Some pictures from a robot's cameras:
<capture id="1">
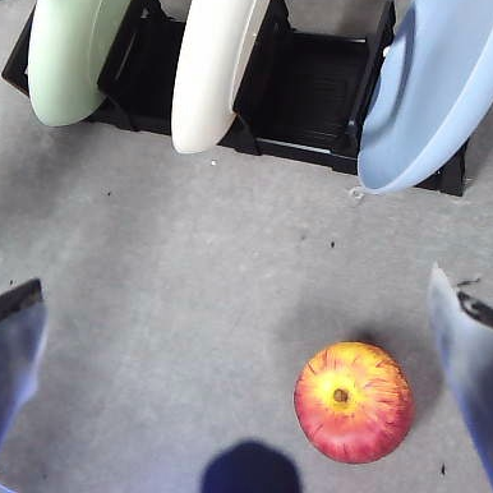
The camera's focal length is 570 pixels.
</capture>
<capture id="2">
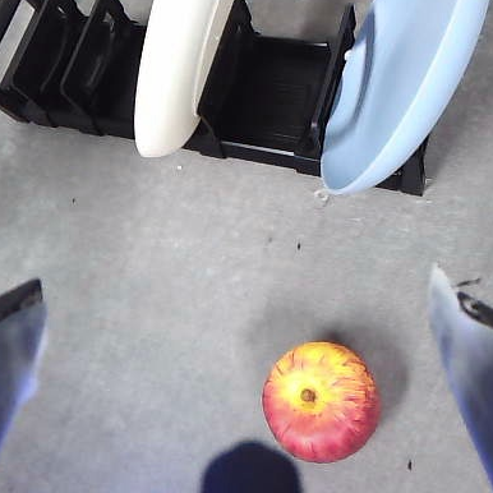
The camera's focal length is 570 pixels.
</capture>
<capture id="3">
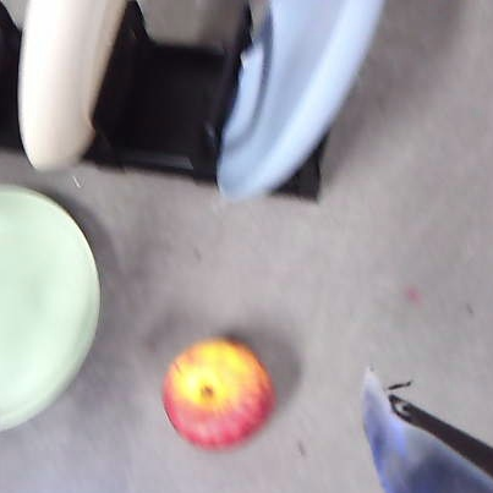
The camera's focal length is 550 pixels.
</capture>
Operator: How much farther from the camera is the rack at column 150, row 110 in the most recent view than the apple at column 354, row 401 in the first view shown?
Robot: 11.9 cm
